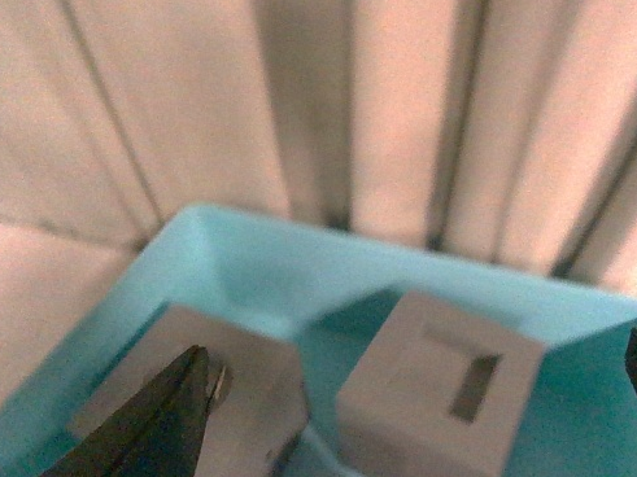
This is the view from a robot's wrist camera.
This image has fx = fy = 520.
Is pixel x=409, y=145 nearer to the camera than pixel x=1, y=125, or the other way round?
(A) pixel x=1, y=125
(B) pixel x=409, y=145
B
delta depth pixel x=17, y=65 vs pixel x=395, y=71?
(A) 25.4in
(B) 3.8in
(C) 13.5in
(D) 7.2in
B
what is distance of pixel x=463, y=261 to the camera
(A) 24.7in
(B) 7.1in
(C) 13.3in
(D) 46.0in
C
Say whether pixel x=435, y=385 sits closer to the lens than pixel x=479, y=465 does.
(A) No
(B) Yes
A
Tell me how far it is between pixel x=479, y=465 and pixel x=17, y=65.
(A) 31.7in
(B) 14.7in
B
